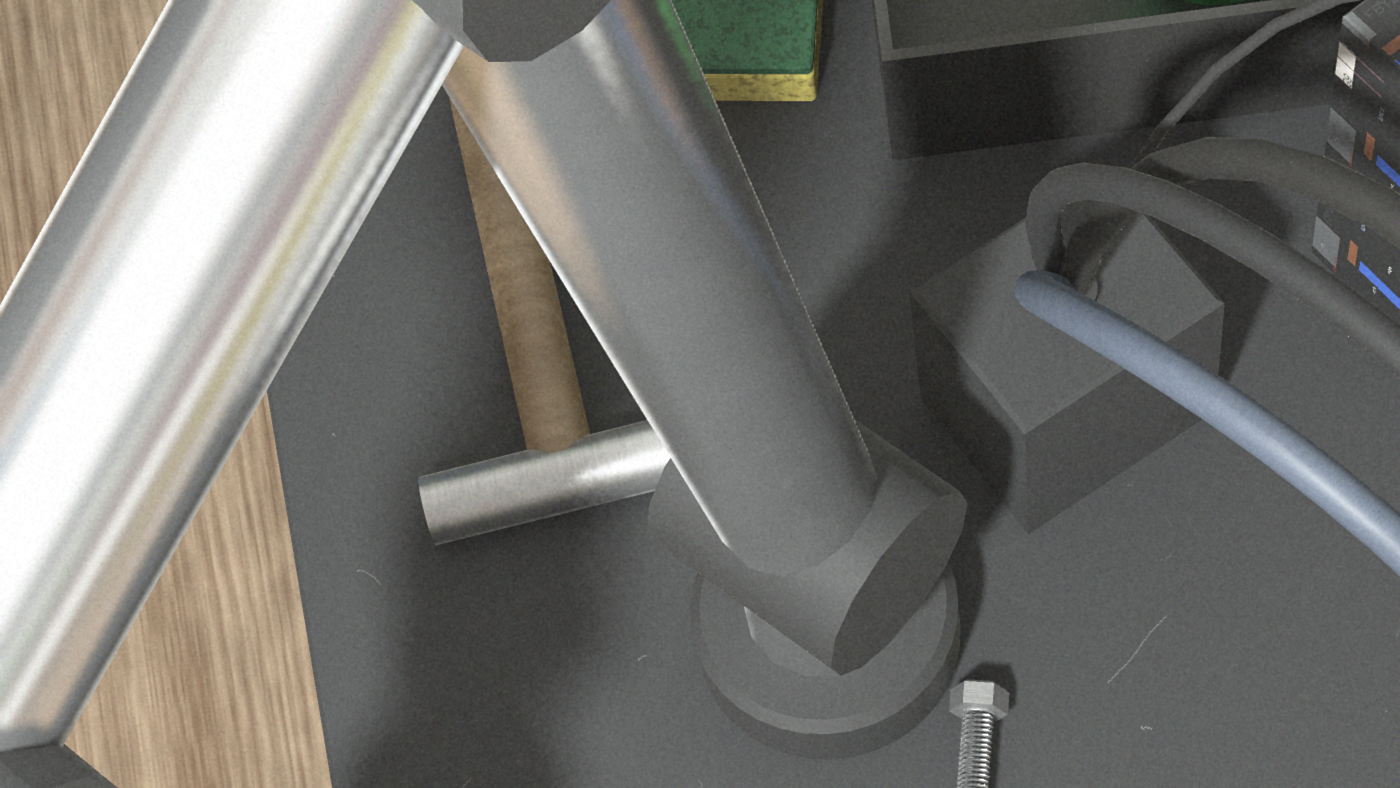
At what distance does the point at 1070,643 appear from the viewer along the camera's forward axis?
1204 mm

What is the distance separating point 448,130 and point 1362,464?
0.394 metres

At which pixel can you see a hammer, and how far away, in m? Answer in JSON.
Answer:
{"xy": [541, 392], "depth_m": 1.245}

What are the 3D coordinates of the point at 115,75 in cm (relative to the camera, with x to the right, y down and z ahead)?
(-43.5, -23.7, 240.9)

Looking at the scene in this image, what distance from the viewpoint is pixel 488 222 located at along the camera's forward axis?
1.283 meters

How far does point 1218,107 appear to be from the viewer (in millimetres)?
1288

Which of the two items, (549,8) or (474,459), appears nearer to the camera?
(549,8)

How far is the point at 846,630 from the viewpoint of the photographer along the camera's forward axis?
1.081 m

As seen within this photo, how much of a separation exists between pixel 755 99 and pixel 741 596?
288 mm

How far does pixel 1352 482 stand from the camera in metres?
0.899

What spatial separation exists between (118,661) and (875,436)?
1.194 m

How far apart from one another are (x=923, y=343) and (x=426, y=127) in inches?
9.99

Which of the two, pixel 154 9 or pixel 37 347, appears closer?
pixel 37 347

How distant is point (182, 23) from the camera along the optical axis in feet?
2.171

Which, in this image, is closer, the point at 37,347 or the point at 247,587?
the point at 37,347

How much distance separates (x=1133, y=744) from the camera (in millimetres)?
1184

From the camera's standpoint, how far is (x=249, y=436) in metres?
2.263

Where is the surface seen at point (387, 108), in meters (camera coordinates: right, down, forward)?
(-0.064, -0.059, 0.665)
